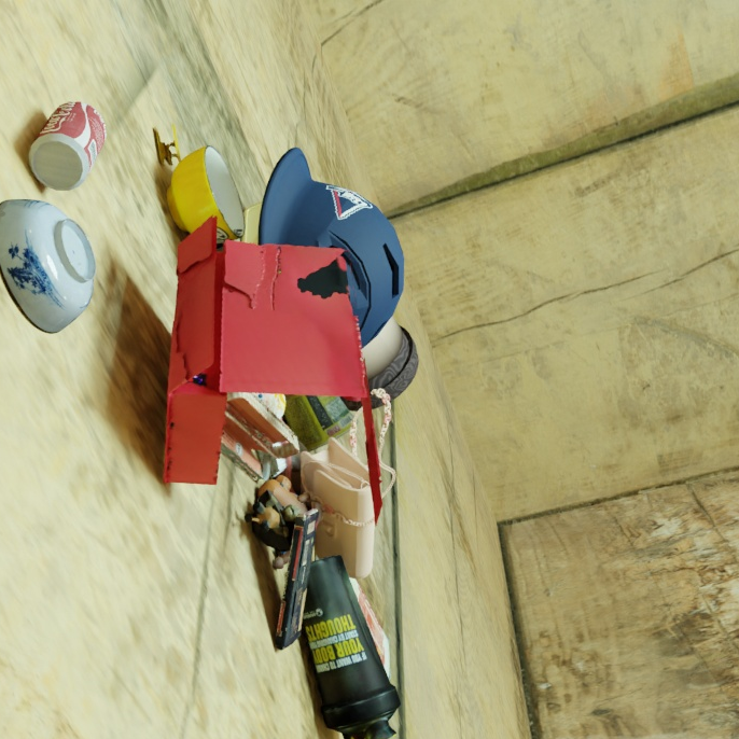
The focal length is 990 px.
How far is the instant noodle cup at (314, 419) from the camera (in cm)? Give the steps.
Edge pixels: (282, 416), (354, 416)
Physical size ~ 10.1 cm
Apparent size = 354 - 282 = 72 px
Depth = focal length * physical size / apparent size = 990 * 10.1 / 72 = 138.9 cm
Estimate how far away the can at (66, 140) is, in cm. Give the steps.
Edge pixels: (90, 105), (45, 187)
Physical size ~ 8.4 cm
Apparent size = sqrt((90 - 45)**2 + (187 - 105)**2) = 94 px
Depth = focal length * physical size / apparent size = 990 * 8.4 / 94 = 88.5 cm
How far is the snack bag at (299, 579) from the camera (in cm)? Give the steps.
Edge pixels: (309, 510), (285, 648)
Physical size ~ 16.1 cm
Apparent size = sqrt((309 - 285)**2 + (648 - 510)**2) = 140 px
Depth = focal length * physical size / apparent size = 990 * 16.1 / 140 = 113.9 cm
